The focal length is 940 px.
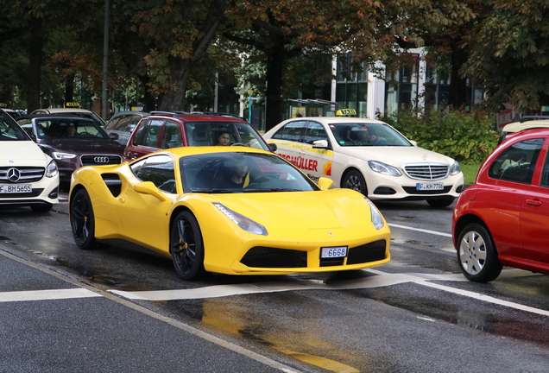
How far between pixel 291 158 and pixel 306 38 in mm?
13015

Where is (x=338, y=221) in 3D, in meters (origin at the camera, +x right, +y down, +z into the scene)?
(0.59, 0.32, 8.56)

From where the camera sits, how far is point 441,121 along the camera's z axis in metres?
27.0

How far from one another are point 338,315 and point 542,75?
22.5 m

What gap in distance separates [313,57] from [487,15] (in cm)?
739

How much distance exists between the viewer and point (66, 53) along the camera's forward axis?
48.6m

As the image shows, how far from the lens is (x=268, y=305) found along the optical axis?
7578 mm

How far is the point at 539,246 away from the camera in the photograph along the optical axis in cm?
815

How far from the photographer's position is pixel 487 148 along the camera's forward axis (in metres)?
25.9

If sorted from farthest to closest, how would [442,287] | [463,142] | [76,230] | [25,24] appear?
1. [25,24]
2. [463,142]
3. [76,230]
4. [442,287]

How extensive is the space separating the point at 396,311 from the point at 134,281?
2.59 m

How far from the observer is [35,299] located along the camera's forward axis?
766cm

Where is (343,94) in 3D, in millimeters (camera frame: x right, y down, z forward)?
(4945, -6624, 67812)

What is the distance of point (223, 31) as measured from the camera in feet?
119

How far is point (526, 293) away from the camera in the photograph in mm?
8555

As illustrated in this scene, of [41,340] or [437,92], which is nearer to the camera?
[41,340]

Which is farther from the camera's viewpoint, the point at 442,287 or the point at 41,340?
the point at 442,287

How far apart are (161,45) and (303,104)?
31.6m

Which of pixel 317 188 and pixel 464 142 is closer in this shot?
pixel 317 188

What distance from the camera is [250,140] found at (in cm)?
1470

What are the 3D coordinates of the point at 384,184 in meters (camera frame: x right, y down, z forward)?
(1.86, -0.04, 15.87)

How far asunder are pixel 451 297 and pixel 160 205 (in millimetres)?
2945

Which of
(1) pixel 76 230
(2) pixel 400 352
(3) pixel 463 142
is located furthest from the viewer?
(3) pixel 463 142
